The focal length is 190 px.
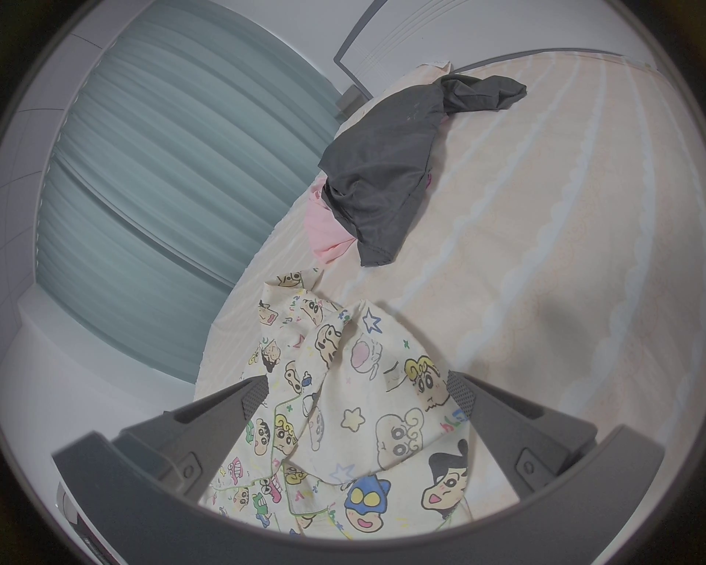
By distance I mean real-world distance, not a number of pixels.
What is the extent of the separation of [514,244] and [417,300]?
0.323 feet

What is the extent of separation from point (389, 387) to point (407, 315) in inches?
2.61

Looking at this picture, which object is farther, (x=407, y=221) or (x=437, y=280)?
(x=407, y=221)

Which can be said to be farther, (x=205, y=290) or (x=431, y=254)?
(x=205, y=290)

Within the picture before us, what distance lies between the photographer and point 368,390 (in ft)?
0.500

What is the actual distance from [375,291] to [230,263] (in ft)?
5.056

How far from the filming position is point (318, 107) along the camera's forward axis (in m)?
1.125

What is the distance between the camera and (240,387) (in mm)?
68

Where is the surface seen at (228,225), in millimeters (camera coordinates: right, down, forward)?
(-924, -424, 1239)

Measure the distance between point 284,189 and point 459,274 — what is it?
1442 millimetres

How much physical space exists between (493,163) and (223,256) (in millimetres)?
1656

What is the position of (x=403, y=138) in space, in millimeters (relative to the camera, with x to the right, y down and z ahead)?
(77, -218, 240)

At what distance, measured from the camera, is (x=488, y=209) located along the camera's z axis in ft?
0.521

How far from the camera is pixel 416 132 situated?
0.790 ft

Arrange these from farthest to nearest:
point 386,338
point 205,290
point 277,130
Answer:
1. point 205,290
2. point 277,130
3. point 386,338

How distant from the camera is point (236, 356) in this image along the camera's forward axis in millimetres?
459

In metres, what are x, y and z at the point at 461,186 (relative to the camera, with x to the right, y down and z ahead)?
(0.133, -0.118, 0.199)

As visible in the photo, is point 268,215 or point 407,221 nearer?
point 407,221

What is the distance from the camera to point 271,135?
1.059m

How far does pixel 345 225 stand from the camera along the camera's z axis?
27.3 cm

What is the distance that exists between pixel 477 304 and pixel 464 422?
0.277 feet

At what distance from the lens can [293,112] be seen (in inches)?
42.00

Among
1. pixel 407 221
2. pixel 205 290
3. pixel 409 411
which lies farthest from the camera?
pixel 205 290
